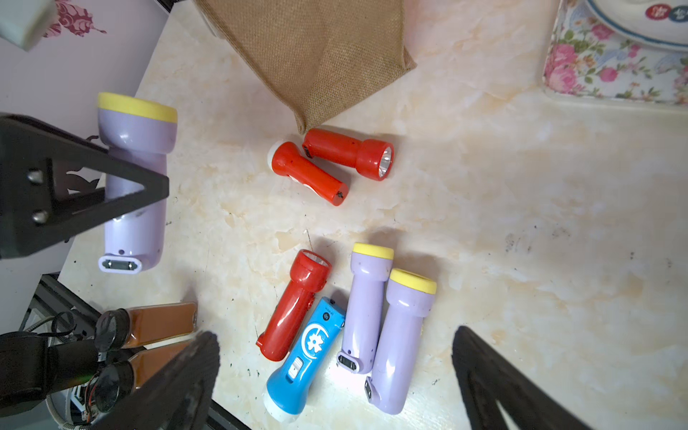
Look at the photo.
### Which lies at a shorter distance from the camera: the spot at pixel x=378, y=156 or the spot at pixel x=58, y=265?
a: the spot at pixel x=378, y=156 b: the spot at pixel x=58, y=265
a: the spot at pixel x=378, y=156

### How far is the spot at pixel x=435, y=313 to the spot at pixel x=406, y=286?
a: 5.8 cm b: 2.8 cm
a: 5.8 cm

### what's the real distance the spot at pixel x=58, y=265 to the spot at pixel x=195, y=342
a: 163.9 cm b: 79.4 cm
b: 79.4 cm

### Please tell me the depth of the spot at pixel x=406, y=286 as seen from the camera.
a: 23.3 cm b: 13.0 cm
a: 23.3 cm

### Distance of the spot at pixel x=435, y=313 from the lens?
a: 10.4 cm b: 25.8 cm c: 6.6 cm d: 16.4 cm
b: 25.8 cm

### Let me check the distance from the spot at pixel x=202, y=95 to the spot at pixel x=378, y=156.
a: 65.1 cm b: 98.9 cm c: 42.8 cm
c: 42.8 cm

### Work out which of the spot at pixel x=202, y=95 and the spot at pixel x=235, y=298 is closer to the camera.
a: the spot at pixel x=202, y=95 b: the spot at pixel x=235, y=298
b: the spot at pixel x=235, y=298

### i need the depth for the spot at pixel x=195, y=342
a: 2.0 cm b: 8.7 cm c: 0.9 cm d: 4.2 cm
b: 8.7 cm

